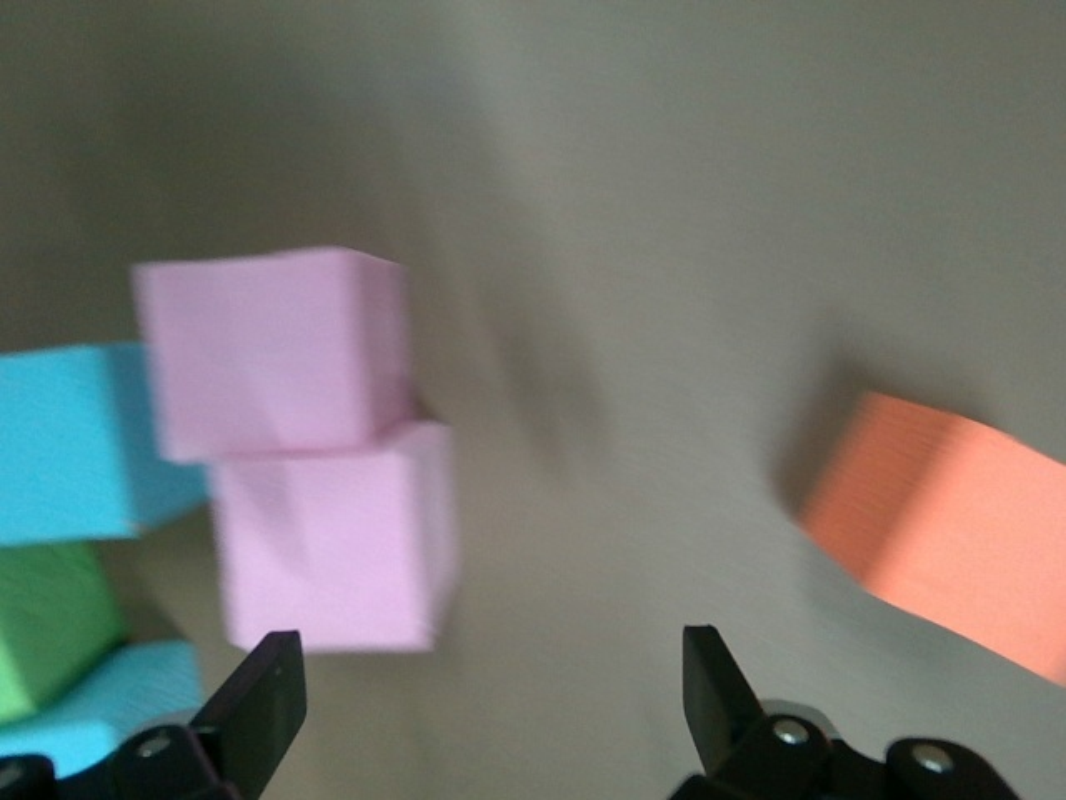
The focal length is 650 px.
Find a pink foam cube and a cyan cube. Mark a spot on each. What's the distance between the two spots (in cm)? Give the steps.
Pink foam cube: pixel (338, 550), depth ≈ 19.0 cm
Cyan cube: pixel (84, 470), depth ≈ 19.1 cm
Offset across the image ≈ 8.0 cm
Depth offset = 19.1 - 19.0 = 0.1 cm
Total distance = √(offset across the image² + depth offset²) = √(8.0² + 0.1²) = 8.0 cm
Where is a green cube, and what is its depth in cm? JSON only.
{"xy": [60, 620], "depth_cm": 23.1}
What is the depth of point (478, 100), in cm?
23.2
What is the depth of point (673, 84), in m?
0.228
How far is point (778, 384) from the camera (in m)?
0.240
